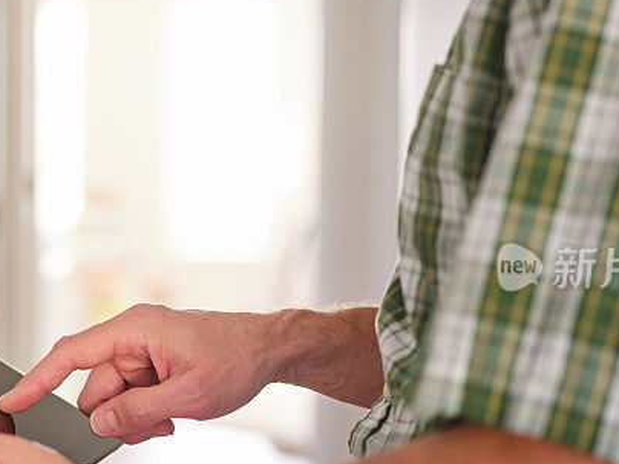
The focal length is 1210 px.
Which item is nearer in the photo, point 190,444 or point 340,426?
point 340,426

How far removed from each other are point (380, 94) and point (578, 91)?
10.6 ft

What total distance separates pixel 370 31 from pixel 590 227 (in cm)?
338

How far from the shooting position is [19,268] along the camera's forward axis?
3.70m

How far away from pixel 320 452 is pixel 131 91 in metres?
3.16

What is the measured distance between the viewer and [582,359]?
49 centimetres

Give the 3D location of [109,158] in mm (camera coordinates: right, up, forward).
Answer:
(-1093, 403, 6562)

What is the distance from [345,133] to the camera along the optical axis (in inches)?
151

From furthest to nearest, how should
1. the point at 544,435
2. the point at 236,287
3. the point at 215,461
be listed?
1. the point at 236,287
2. the point at 215,461
3. the point at 544,435

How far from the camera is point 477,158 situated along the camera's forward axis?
588 mm

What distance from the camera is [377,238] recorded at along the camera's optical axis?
3604mm

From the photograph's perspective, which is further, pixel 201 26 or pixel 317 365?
pixel 201 26

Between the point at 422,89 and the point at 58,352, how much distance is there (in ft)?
2.30

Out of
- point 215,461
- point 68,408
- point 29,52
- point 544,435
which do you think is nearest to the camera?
point 544,435

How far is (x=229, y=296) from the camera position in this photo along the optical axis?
6443 mm

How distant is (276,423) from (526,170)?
4.94 m

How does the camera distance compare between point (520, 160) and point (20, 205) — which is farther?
point (20, 205)

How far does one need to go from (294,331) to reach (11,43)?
291 cm

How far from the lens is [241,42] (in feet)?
21.5

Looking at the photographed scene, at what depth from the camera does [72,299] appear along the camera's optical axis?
6175 millimetres

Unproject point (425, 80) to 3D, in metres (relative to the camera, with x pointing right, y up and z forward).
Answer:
(0.13, 0.18, 1.42)

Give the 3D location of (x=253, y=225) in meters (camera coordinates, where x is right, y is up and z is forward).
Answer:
(-0.30, 0.03, 6.55)

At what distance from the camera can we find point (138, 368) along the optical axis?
938 millimetres
